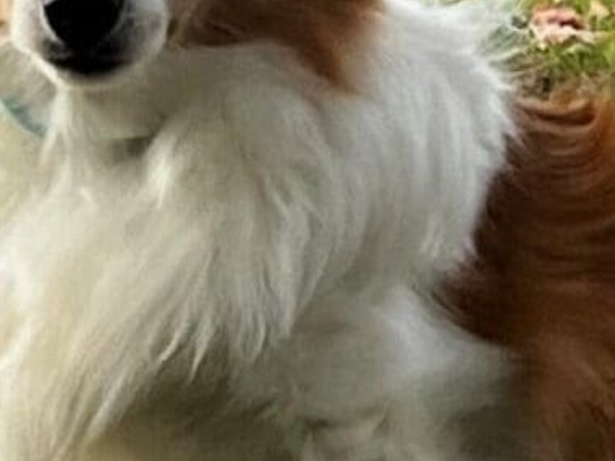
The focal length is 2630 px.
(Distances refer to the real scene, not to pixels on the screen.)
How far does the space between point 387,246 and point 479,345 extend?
174 millimetres

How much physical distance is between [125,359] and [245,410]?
0.15 m

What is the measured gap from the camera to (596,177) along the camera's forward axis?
3.34 meters

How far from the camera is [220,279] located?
10.1 feet

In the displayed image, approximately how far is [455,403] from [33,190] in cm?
58

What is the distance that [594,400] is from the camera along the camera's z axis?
10.7ft

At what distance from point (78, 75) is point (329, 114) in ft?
1.02

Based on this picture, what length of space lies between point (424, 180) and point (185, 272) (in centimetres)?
31

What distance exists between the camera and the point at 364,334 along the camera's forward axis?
10.2ft

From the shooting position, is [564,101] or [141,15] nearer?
[141,15]

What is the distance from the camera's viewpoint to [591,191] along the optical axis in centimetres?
332

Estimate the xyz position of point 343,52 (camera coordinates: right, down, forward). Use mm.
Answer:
(44, -214, 3167)

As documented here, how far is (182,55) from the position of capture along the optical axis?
3.11 meters

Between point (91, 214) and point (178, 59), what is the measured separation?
0.22 m

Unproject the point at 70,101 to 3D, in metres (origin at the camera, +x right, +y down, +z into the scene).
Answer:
(-0.28, -0.16, 3.16)

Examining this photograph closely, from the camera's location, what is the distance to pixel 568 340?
325cm

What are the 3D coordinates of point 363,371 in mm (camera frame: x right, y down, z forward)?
(66, 166, 3092)

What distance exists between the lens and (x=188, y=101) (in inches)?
124

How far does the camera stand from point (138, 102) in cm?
314
